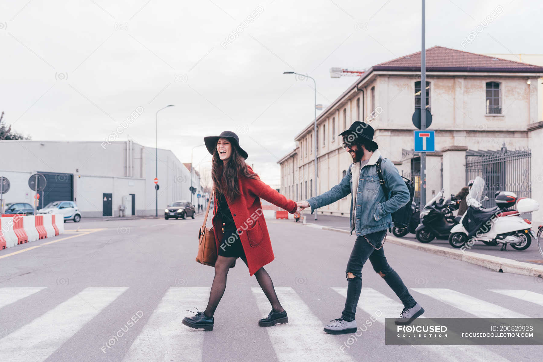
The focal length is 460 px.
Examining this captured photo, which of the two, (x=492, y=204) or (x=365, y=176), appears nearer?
(x=365, y=176)

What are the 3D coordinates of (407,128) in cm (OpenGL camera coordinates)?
(795, 309, -2703)

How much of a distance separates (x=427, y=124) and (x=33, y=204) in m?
27.3

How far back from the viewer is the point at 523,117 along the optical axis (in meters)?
27.7

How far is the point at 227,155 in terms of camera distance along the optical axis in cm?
429

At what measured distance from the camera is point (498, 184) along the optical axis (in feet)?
53.0

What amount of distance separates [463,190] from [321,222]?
13.5m

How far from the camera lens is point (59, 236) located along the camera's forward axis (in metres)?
16.0

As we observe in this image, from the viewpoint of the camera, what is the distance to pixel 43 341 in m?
3.81

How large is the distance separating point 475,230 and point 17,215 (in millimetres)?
13576

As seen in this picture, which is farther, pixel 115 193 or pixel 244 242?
pixel 115 193

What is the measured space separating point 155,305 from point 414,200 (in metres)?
16.4

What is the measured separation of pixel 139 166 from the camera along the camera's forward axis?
48.3m

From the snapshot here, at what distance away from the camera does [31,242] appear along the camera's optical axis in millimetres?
13686

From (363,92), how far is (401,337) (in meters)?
27.2

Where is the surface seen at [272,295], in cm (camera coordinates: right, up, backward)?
(1, -108, -432)

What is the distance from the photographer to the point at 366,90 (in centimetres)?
2948

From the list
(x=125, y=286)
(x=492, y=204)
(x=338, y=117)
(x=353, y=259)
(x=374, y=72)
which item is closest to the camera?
(x=353, y=259)

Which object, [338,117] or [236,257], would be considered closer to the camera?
[236,257]

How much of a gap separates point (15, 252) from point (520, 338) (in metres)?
10.5

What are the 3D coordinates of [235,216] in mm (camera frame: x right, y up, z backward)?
(-329, -321, -4207)

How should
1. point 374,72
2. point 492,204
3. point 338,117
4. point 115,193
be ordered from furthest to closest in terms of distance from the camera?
point 115,193, point 338,117, point 374,72, point 492,204

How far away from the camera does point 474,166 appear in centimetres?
1787
